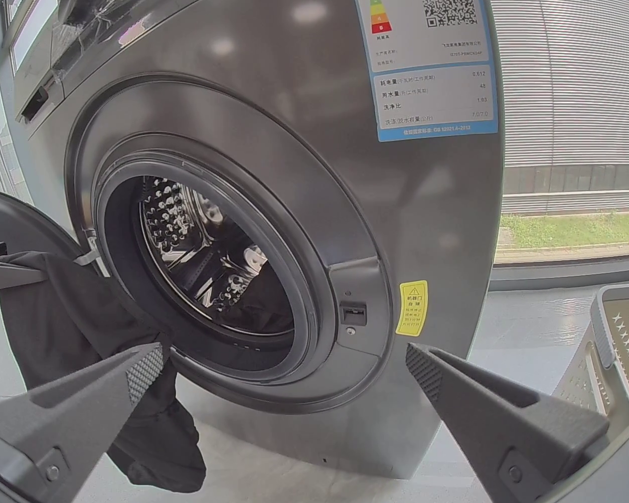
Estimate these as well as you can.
(1) is the spot at (438, 133) behind the spot at (356, 378) depth-wise
Solution: nope
(2) Depth comparison between the spot at (281, 410) and the spot at (371, 95): which is farther? Tell me briefly.
Solution: It would be the spot at (281, 410).
(3) I'd like to know which is nearer the camera: the spot at (478, 19) or the spot at (60, 113). Tell me briefly.
Solution: The spot at (478, 19) is closest.
(4) How far back from the lens is the spot at (263, 35)? Tell me briefly.
Solution: Depth: 4.5 in.
(5) Straight-line distance, the spot at (356, 378) to the spot at (371, 95)? Tell me briefly.
Solution: They're about 10.0 in apart.
